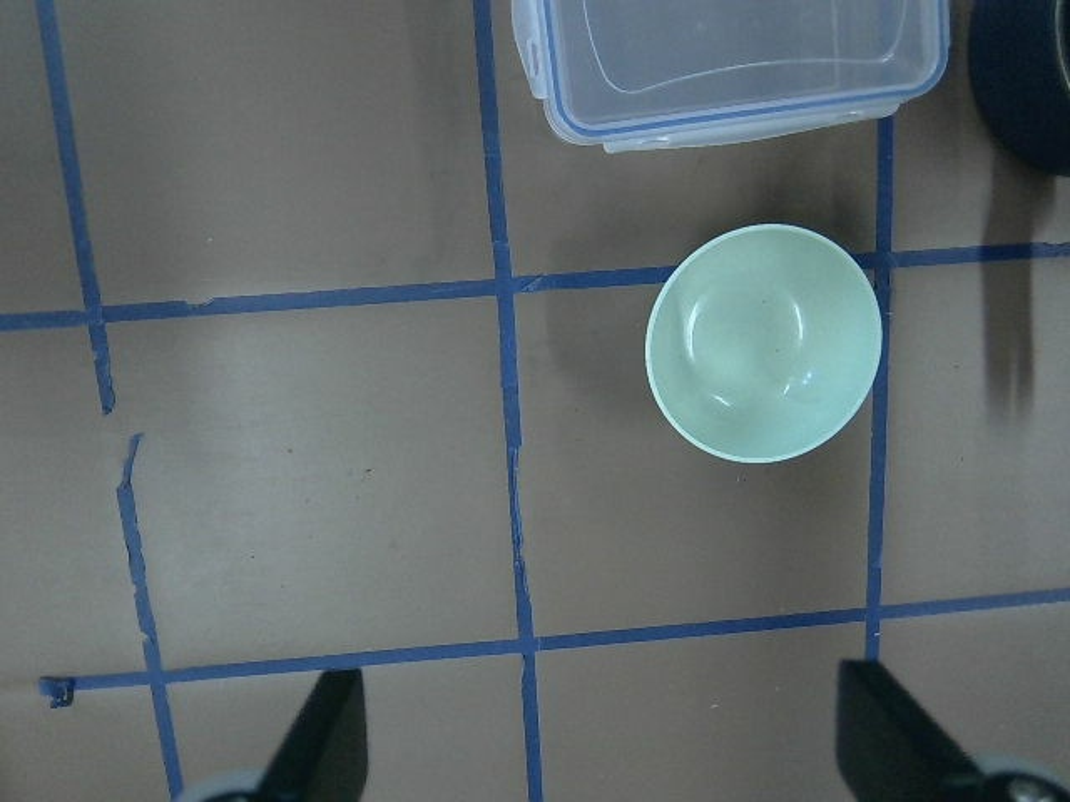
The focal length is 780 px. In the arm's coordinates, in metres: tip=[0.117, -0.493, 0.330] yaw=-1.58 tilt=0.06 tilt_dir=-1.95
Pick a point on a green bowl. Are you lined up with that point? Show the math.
Green bowl: at (763, 333)
Where the gripper would land: (529, 422)
Offset right in the picture ≈ 0.149 m
Offset up in the picture ≈ 0.052 m
Picture right, in the arm's axes = (cos(yaw), sin(yaw)) = (cos(-1.58), sin(-1.58)) = (-0.009, -1.000)
Picture up, in the arm's axes = (-sin(yaw), cos(yaw)) = (1.000, -0.009)
Move = offset right × picture right + offset up × picture up = 0.149 × (-0.009, -1.000) + 0.052 × (1.000, -0.009) = (0.051, -0.149) m
New position = tip + move = (0.117, -0.493) + (0.051, -0.149) = (0.168, -0.642) m
Length of the move = √(0.051² + (-0.149)²) = 0.157 m
Lined up (within 0.02 m)? 0.157 ≥ 0.02, so no
